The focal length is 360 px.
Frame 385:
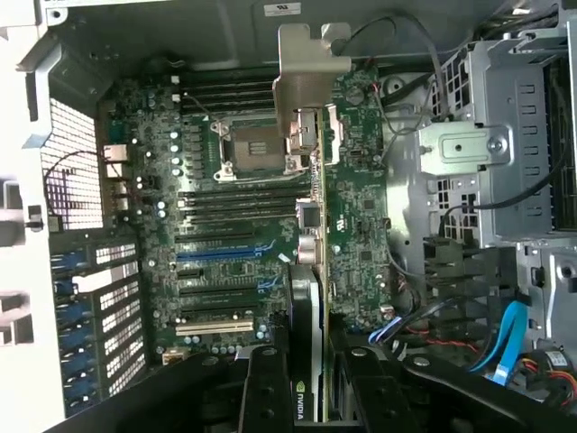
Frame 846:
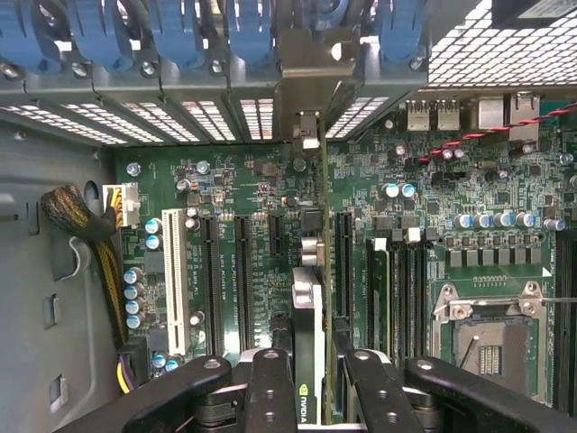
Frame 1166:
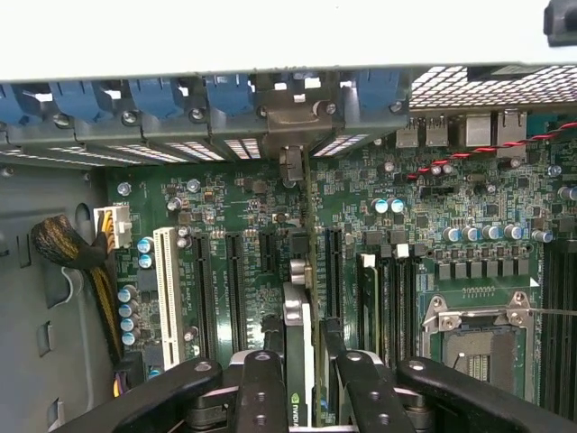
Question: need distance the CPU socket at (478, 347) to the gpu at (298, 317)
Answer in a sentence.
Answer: The estimated distance from the gpu at (298, 317) to the CPU socket at (478, 347) is 151 millimeters.

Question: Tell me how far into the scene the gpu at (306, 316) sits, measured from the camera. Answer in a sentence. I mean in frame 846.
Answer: Measured from the camera, the gpu at (306, 316) is 134 millimeters away.

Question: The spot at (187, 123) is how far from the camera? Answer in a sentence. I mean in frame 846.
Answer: Judging by eye, the spot at (187, 123) is 156 millimeters from the camera.

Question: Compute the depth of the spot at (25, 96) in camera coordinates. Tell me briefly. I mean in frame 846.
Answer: The depth at the spot at (25, 96) is 109 millimeters.

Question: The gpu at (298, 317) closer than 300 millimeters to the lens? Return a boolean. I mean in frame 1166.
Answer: true

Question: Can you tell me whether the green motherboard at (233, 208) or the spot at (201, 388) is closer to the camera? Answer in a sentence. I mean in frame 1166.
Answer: Between the green motherboard at (233, 208) and the spot at (201, 388), the one more in the foreground is the spot at (201, 388).

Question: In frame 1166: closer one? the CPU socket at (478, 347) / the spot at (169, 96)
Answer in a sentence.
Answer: Of the CPU socket at (478, 347) and the spot at (169, 96), the lower depth value goes to the spot at (169, 96).

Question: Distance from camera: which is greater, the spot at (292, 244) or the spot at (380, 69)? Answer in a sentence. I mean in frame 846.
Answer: Of the spot at (292, 244) and the spot at (380, 69), the one with the larger depth is the spot at (292, 244).

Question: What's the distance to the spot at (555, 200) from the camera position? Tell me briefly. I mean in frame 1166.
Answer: The spot at (555, 200) is at a depth of 229 millimeters.

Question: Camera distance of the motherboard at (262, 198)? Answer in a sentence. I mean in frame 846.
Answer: Seen from the camera, the motherboard at (262, 198) lies at a depth of 218 millimeters.

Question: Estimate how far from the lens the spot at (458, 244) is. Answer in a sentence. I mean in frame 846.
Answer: Looking through the camera, the spot at (458, 244) is about 225 millimeters away.

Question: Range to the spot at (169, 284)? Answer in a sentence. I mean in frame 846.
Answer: The range from the camera to the spot at (169, 284) is 207 millimeters.

